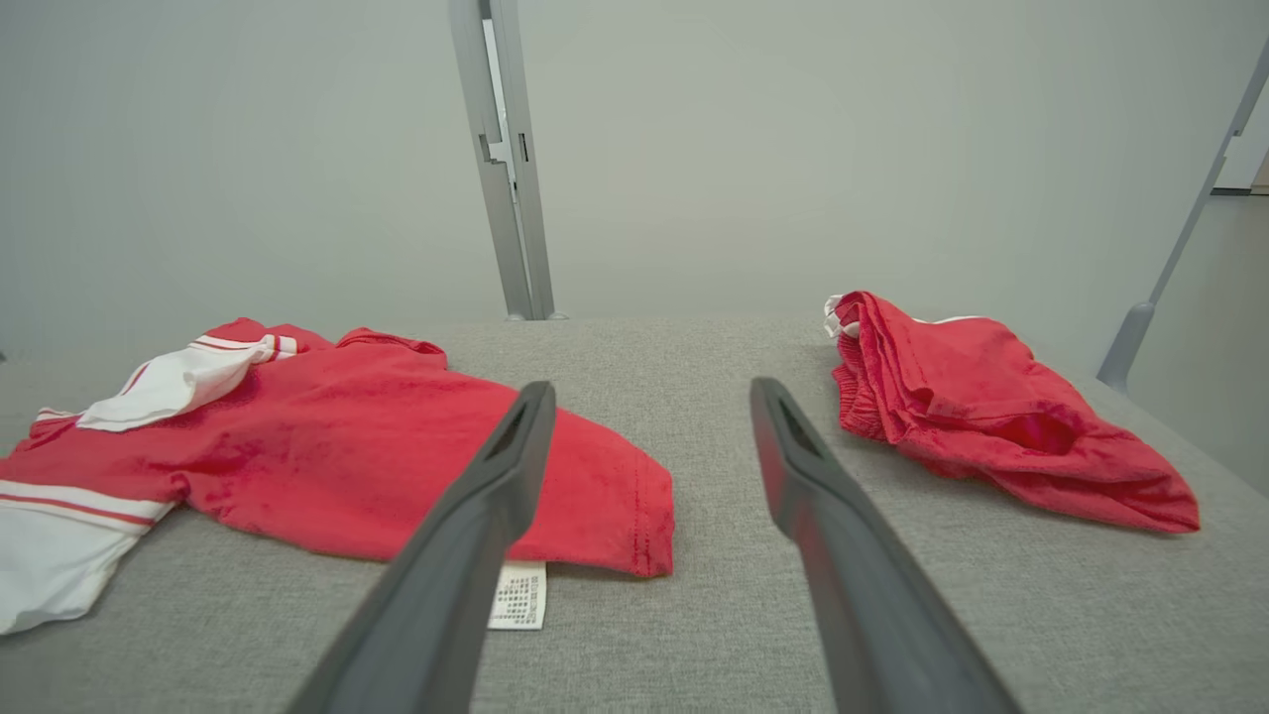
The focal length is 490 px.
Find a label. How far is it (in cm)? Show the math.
Position in the image: (518, 611)
Edges: (516, 629), (519, 562)
Size in the image = √((519 − 516)² + (629 − 562)²) = 67 px
Real size ≈ 2.7 cm
Depth = focal length × real size / size in the image = 490 × 2.7 / 67 = 19.7 cm
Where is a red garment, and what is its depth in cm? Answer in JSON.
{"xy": [1006, 437], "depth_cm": 25.4}
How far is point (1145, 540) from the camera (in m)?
0.227
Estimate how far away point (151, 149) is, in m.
0.653
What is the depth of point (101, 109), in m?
0.625
